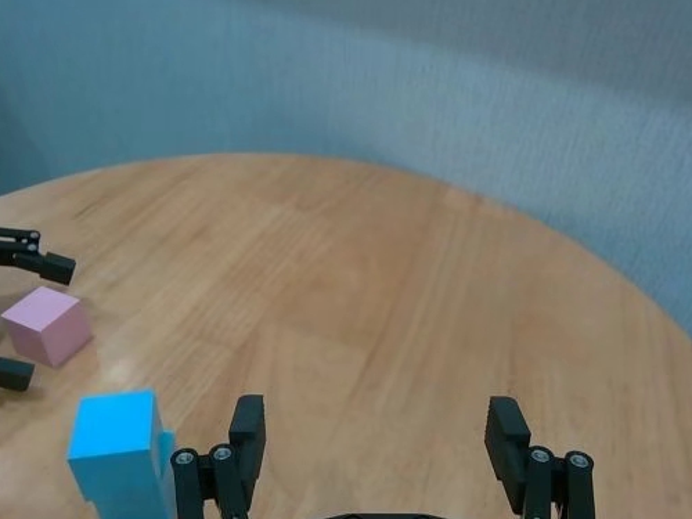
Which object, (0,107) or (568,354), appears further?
(0,107)

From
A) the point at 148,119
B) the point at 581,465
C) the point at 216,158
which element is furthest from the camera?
the point at 148,119

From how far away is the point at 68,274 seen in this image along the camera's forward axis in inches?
13.34

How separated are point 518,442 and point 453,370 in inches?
7.20

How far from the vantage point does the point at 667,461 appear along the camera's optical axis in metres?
0.286

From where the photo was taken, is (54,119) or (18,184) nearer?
(54,119)

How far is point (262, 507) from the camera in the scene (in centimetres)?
25.3

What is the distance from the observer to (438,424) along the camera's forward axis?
297mm

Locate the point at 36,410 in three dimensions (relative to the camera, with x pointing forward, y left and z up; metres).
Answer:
(0.288, 0.166, -0.081)

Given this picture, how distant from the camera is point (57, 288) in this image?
14.46 inches

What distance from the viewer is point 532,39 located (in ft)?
1.385

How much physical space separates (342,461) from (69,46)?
74.7 centimetres

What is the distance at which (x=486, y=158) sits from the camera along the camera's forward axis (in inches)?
19.31

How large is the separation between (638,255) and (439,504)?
30.0 centimetres

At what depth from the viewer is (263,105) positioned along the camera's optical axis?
2.019 feet

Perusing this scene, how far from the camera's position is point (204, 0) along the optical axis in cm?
59.1

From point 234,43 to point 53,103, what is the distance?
0.446 meters

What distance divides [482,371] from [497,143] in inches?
9.06

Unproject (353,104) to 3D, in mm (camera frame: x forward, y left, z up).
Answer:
(545, -8, 154)

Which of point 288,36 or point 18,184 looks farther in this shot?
point 18,184

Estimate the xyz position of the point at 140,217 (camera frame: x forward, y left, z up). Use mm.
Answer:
(446, 168, 34)

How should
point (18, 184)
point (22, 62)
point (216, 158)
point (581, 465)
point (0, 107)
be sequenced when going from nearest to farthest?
1. point (581, 465)
2. point (216, 158)
3. point (22, 62)
4. point (0, 107)
5. point (18, 184)

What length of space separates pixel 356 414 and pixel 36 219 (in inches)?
12.23
